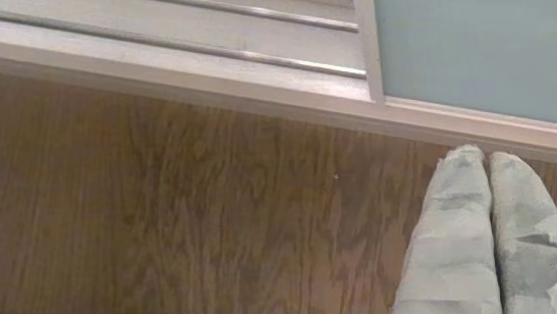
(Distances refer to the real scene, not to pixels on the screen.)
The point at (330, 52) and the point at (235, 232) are 200 millimetres apart.
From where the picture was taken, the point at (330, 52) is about 607 millimetres away.
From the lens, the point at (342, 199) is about 654 millimetres away.
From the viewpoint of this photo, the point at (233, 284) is 656 millimetres away.
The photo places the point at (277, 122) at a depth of 677 millimetres.
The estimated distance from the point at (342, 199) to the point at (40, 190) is 297 millimetres.
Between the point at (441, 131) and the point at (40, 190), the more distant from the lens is the point at (40, 190).
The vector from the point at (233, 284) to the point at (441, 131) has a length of 252 millimetres.
